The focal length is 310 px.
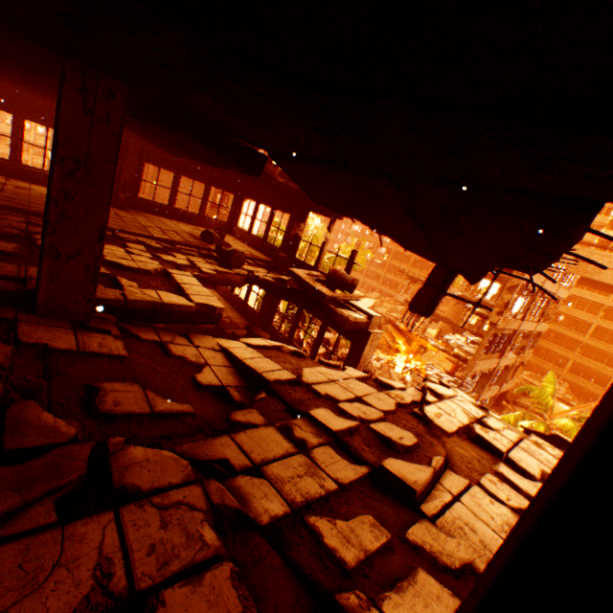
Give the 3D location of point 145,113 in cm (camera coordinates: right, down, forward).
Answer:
(-246, -295, 468)

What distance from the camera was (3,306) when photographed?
3.63m

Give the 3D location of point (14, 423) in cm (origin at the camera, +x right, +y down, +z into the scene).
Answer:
(-205, 83, 216)

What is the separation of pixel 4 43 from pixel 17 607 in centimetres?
583

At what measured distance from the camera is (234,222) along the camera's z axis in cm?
1545

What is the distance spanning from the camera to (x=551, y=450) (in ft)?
15.8

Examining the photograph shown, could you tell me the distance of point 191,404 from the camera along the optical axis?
3.69m

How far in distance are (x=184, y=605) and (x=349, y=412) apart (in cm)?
281

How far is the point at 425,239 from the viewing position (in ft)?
14.8

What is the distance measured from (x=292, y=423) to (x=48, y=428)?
2.27 meters

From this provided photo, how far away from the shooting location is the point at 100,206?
3.75m

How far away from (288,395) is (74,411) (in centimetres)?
248

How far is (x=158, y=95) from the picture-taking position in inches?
152

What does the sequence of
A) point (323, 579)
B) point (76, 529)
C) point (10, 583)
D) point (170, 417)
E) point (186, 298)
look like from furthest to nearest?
point (186, 298) → point (170, 417) → point (323, 579) → point (76, 529) → point (10, 583)

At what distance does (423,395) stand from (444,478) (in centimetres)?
237

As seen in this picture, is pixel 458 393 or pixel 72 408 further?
pixel 458 393

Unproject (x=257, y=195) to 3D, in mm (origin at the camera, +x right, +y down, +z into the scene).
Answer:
(-2264, -5079, 14070)

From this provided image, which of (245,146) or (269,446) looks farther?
(245,146)

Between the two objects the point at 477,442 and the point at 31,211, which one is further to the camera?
the point at 31,211

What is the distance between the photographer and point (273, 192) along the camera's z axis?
1293 cm

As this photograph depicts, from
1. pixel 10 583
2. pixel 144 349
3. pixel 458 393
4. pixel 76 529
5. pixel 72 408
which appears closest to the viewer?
pixel 10 583

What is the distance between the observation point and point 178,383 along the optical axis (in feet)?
13.1

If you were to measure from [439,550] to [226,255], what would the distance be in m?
8.28
